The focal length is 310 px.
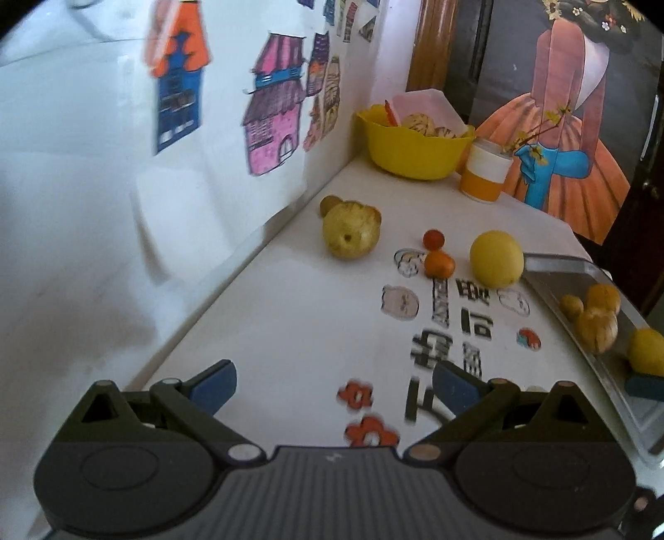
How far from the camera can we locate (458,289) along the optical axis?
0.919 feet

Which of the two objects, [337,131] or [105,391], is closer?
[105,391]

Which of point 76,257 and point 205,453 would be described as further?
point 76,257

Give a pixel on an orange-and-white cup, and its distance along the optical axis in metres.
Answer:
(483,170), 0.459 metres

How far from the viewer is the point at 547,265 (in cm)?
34.1

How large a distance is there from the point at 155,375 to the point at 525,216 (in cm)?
60.8

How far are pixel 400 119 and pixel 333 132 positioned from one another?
129 mm

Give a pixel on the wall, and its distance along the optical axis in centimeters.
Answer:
[270,124], 20.6 centimeters

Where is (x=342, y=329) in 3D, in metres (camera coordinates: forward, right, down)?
(0.220, 0.006, 0.030)

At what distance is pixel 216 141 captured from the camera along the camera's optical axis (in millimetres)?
161

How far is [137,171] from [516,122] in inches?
35.48

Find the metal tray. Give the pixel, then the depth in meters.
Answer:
(552, 286), 0.315 meters

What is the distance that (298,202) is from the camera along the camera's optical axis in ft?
1.118

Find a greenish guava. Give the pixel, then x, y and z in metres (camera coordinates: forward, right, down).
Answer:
(351, 231), at (0.253, 0.014, -0.047)

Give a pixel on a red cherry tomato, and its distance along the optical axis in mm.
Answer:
(434, 239), 319 mm

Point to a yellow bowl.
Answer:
(415, 153)

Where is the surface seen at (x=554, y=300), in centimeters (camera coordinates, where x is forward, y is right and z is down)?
(29.3, 25.7, 1.4)

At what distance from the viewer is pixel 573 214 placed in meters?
0.737

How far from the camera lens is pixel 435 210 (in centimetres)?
42.0

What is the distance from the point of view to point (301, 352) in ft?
0.649

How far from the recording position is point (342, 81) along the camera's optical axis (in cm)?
34.2

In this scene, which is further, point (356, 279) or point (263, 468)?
point (356, 279)

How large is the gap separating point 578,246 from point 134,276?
0.657 m
